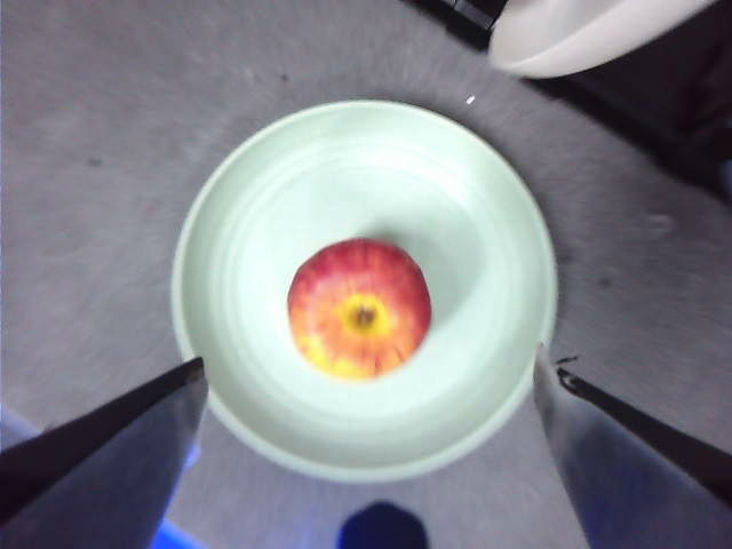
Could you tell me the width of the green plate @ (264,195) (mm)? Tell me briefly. The green plate @ (264,195) has a width of 203 mm.
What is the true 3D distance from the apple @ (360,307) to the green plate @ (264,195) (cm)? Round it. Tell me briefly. The distance from the apple @ (360,307) to the green plate @ (264,195) is 10 cm.
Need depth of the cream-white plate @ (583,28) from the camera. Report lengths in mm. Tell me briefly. The camera is separated from the cream-white plate @ (583,28) by 169 mm.
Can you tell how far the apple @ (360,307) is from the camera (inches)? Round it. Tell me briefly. From the viewpoint of this photo, the apple @ (360,307) is 9 in away.
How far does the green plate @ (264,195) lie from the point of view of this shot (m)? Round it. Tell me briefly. The green plate @ (264,195) is at a depth of 0.29 m.
